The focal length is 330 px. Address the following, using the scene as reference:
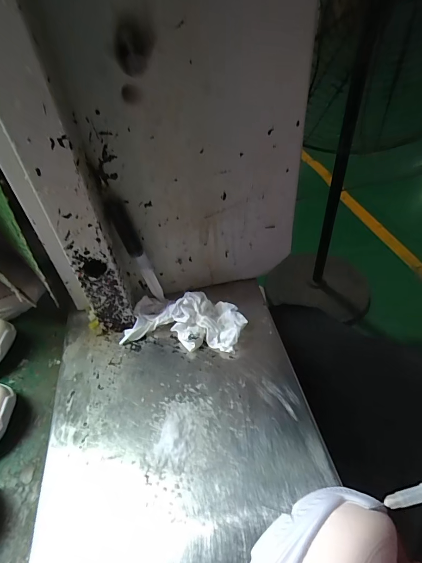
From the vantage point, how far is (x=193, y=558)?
9.16 inches

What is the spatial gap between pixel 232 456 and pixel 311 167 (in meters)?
1.705

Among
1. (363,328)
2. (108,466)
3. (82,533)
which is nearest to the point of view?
(82,533)

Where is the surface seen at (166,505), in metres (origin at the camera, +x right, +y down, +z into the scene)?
(-0.034, 0.172, 0.256)

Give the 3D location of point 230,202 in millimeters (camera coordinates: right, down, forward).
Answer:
(20, -81, 340)

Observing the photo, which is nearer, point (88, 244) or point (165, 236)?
point (88, 244)

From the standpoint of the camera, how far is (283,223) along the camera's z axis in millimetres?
372

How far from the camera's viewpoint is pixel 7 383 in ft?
1.216

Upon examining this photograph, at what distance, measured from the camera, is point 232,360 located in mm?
343

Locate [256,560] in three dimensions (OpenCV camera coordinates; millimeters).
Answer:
(19, 117, 140)

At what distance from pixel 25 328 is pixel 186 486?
28.4 cm

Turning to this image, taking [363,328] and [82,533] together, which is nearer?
[82,533]

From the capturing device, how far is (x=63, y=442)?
29.6 cm

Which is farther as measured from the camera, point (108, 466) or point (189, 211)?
point (189, 211)

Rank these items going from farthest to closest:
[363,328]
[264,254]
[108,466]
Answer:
1. [363,328]
2. [264,254]
3. [108,466]

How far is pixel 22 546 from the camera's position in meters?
0.271

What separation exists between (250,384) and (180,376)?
0.228 feet

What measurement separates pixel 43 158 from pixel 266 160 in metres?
0.193

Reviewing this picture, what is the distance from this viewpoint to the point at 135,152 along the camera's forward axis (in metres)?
0.287

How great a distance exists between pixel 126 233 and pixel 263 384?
0.655ft

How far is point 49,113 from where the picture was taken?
0.220 m

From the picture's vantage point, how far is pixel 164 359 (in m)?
0.350

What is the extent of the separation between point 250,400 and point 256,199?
19.8 centimetres
